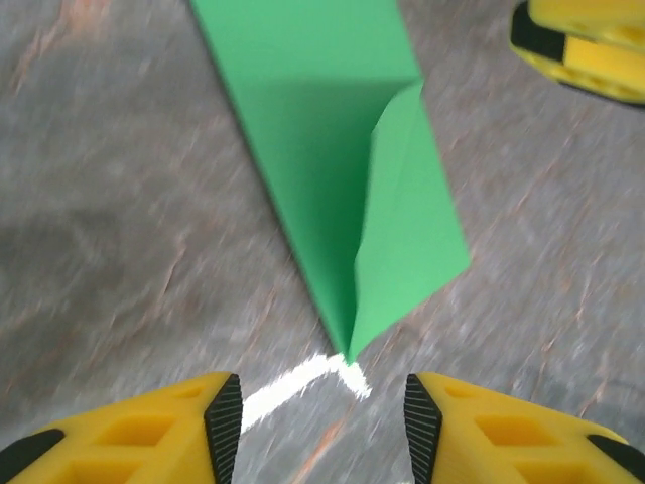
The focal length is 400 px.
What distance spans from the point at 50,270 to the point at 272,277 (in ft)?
0.224

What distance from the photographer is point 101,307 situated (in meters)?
0.116

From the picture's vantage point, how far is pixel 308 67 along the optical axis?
155mm

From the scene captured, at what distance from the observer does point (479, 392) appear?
0.078 meters

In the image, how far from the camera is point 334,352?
0.159 meters

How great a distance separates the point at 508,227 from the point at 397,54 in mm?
114

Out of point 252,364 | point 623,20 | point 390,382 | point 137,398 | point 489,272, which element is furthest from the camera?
point 489,272

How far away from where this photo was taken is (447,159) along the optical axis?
197mm

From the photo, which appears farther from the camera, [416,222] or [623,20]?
[416,222]

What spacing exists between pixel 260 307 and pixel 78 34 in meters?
0.101

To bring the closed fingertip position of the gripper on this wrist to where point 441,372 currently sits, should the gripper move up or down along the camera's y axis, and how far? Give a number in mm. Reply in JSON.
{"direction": "down", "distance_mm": 28}

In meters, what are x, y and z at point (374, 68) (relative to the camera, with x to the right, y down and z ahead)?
(0.025, -0.077, 0.173)

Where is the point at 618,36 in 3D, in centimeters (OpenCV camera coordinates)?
(8.8, -6.1, 11.6)

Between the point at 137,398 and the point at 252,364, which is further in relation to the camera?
the point at 252,364

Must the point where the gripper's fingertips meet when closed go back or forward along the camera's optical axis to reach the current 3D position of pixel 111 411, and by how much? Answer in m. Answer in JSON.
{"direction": "back", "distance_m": 0.023}

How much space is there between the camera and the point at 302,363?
151 millimetres

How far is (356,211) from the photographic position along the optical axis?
0.544 ft

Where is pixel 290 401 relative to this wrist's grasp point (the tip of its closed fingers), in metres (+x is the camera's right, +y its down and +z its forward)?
(-0.011, 0.025, 0.055)

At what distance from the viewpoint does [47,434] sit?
6.3 centimetres

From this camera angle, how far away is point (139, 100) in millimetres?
122

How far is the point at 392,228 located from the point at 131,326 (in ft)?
0.364

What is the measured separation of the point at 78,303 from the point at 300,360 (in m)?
0.078

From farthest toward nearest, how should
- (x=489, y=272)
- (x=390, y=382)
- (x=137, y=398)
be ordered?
1. (x=489, y=272)
2. (x=390, y=382)
3. (x=137, y=398)

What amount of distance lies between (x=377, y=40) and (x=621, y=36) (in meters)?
0.090

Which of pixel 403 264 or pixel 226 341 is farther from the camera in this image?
pixel 403 264

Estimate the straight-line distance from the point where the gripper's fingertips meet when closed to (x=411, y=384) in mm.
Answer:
21

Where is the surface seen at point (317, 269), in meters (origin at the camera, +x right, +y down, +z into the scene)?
(0.000, 0.010, 0.155)
